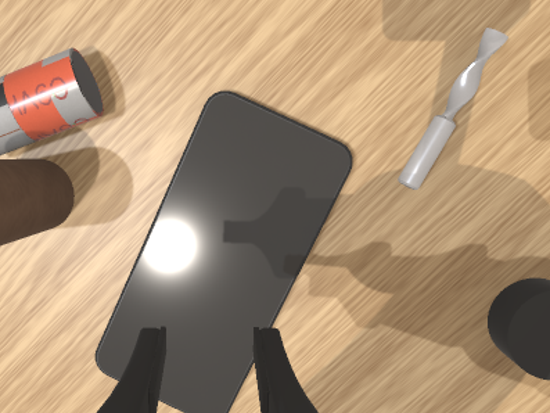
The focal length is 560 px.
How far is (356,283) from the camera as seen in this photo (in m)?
0.283

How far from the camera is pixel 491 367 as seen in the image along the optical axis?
28.7 cm

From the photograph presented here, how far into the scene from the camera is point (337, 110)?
0.276m

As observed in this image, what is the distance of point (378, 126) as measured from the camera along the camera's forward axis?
0.907ft

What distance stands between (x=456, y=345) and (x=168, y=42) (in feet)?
0.677

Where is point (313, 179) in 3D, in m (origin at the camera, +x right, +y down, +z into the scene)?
(0.018, -0.012, 0.270)

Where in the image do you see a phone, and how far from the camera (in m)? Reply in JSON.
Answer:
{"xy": [225, 250], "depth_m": 0.273}

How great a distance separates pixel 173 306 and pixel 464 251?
0.145 meters

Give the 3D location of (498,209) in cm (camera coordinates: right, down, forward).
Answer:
(10.5, 0.2, 28.0)

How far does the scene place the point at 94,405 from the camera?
0.288m

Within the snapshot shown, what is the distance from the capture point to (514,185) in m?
0.279

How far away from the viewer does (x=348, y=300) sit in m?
0.284

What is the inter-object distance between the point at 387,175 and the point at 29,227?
16.8 cm

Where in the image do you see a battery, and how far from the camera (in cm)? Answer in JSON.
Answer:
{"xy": [28, 104], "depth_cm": 24.1}

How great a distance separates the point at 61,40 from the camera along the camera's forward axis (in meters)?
0.271
